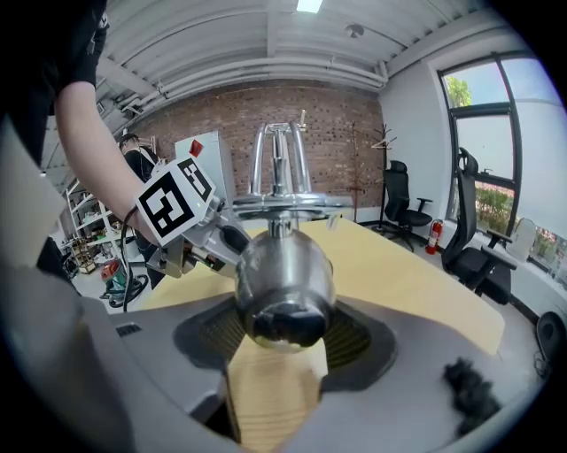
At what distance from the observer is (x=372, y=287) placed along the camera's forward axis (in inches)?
8.03

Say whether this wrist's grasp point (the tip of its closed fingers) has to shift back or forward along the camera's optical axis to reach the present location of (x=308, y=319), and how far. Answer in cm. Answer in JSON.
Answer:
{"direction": "back", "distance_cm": 4.1}

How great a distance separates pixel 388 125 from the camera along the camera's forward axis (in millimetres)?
1674

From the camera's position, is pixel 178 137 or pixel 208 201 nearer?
pixel 208 201

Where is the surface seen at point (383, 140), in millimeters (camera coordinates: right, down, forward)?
(1523, -1365, 1598)

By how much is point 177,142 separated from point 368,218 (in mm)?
3152

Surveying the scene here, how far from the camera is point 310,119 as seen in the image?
168.3 cm

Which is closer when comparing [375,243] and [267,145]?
[375,243]

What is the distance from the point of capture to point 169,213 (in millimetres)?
107

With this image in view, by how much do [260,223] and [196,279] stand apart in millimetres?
1899

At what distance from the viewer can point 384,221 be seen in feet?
7.250

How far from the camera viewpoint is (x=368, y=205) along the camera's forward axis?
7.420ft

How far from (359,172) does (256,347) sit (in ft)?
8.364

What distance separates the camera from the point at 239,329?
0.244ft

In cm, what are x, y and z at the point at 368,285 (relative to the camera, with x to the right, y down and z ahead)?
(15.0, 10.6, 21.0)

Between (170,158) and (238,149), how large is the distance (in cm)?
118.2

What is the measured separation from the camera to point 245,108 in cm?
154.3

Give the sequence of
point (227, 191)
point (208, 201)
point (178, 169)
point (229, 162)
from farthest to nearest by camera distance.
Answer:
1. point (229, 162)
2. point (227, 191)
3. point (208, 201)
4. point (178, 169)

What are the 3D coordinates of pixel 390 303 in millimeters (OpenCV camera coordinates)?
(166, 121, 164)

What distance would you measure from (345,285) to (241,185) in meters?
2.027

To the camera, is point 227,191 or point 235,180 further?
point 235,180

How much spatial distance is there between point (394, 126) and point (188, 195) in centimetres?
294.3

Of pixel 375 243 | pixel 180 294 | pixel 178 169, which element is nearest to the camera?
pixel 178 169

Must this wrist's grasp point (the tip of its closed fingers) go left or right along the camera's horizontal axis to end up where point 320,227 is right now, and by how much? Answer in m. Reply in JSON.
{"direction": "right", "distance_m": 0.138}

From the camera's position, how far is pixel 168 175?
98 millimetres

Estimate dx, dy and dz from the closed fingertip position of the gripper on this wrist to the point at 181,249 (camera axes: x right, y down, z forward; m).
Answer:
(-0.115, -0.027, 0.025)

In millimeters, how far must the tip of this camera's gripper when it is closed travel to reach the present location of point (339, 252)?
264
